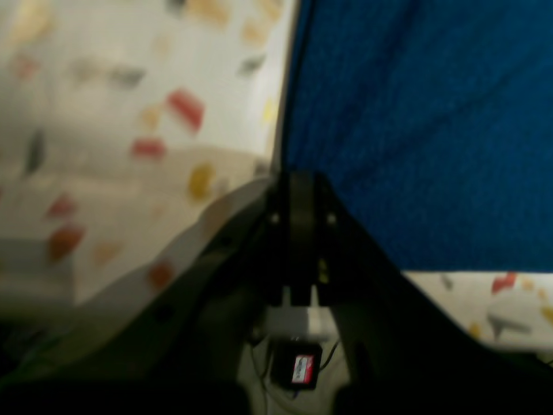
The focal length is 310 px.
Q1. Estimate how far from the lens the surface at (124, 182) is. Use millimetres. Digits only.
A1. 103

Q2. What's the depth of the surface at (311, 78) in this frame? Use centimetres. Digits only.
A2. 11.4

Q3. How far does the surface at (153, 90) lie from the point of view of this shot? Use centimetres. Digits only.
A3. 10.4

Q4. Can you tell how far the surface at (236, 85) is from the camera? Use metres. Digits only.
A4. 0.111

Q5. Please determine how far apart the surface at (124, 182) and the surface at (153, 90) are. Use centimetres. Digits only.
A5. 3.1

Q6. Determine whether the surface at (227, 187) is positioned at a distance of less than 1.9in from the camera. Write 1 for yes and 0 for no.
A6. 0

